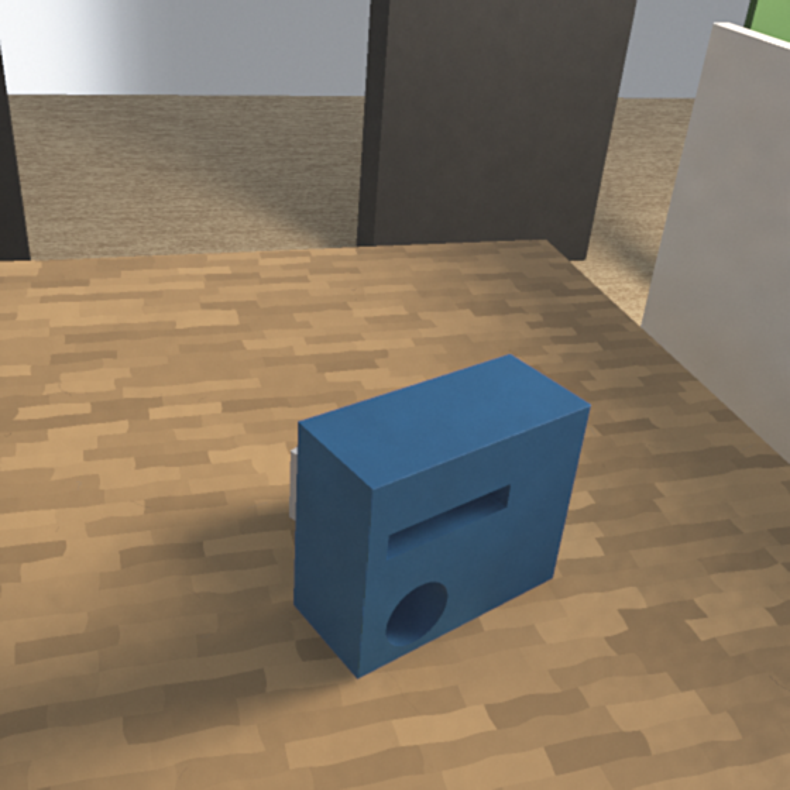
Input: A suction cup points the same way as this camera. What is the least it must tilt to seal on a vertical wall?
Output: 31°
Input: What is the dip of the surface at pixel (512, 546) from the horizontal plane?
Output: 90°
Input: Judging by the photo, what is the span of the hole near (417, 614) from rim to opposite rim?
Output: 0.042 m
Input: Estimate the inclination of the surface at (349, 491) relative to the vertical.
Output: 0°
